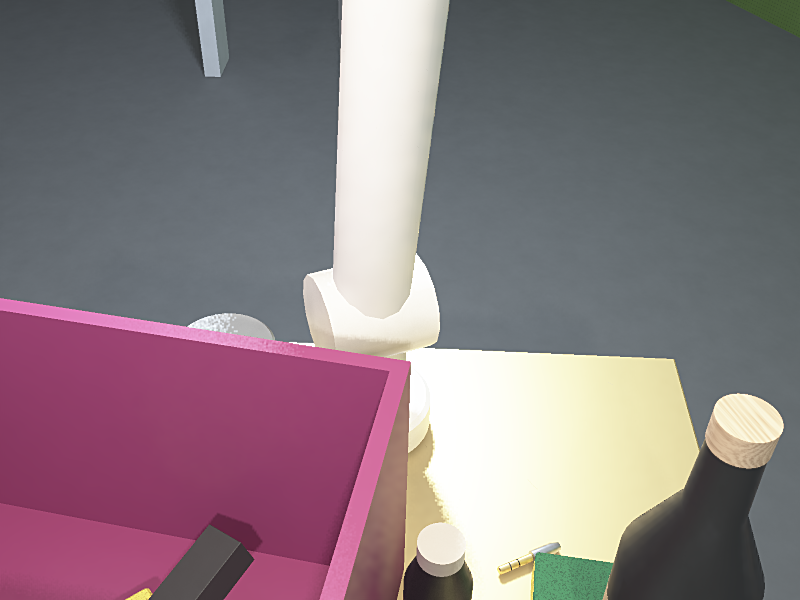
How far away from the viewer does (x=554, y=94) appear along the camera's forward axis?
2.803m

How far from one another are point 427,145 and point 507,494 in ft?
1.040

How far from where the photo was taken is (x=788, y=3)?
318.5 cm

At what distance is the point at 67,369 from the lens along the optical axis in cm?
59.3

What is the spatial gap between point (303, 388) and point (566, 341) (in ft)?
4.633

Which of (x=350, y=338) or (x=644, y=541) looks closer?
(x=644, y=541)

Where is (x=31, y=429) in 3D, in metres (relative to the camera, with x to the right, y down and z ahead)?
(-0.268, 0.094, 0.644)

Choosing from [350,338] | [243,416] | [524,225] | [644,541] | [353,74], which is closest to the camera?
[644,541]

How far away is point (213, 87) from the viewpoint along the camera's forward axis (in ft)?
9.185

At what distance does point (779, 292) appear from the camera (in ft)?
6.720

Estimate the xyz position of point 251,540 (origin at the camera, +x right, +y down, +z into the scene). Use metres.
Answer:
(-0.114, 0.184, 0.677)

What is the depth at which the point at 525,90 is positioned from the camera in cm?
282.1

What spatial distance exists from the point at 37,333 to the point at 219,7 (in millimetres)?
2434

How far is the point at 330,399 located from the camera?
559 mm

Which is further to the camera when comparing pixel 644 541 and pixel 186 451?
pixel 186 451

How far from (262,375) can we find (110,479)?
190 mm

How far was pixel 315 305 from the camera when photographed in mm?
697

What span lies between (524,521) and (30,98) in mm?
2489

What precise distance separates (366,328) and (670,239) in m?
1.692

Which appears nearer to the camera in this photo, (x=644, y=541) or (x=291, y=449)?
(x=644, y=541)

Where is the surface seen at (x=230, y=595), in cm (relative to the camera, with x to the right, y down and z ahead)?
(-12.6, 21.9, 65.6)

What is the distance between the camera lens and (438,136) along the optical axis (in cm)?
258.3

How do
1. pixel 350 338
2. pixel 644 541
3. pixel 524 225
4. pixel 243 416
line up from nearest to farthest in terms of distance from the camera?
pixel 644 541 → pixel 243 416 → pixel 350 338 → pixel 524 225
